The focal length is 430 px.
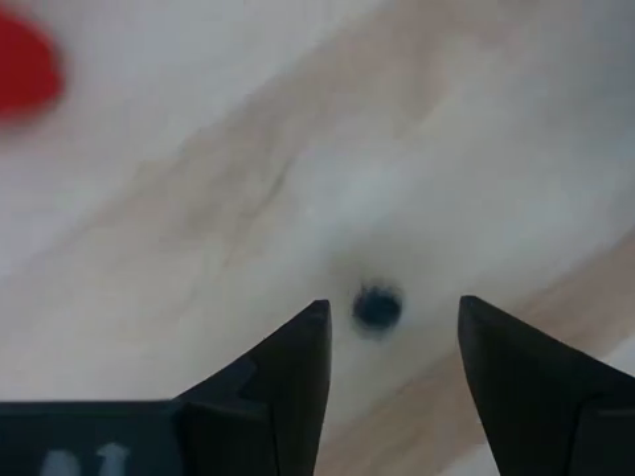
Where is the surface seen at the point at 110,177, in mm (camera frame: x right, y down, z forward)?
(-65, -19, 141)

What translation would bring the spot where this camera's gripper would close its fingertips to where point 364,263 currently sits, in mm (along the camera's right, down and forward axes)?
(-4, -12, 26)

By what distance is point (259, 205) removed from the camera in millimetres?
137

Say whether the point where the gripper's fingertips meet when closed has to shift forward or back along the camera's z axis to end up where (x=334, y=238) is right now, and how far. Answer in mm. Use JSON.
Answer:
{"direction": "forward", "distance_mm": 27}

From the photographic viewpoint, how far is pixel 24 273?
14.3 cm

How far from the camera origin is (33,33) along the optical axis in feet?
0.44

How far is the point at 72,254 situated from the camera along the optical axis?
0.14m

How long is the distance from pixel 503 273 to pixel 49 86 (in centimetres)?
15.0

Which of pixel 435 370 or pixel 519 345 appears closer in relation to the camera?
pixel 519 345

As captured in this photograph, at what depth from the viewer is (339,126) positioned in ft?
0.45

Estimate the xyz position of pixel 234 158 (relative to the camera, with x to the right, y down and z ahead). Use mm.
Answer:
(-26, -25, 138)

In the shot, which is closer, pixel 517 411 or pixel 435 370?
pixel 517 411

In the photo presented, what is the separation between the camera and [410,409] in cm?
13.2

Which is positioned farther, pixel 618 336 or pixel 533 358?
pixel 618 336

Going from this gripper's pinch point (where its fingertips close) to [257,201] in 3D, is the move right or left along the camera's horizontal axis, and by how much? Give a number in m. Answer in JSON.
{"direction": "left", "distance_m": 0.038}

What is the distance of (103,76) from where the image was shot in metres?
0.14

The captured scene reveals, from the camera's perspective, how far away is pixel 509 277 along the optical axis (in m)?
0.13

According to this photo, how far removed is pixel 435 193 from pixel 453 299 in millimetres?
34

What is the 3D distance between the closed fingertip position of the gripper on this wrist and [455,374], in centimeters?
4.0

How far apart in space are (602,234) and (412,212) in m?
0.06

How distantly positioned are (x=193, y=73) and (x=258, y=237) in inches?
2.21

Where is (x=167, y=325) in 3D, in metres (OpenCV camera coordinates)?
(-0.047, 0.028, 0.139)

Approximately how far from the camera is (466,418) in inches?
5.12

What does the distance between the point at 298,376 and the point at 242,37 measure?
0.11 metres

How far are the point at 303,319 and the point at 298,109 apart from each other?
0.241 feet
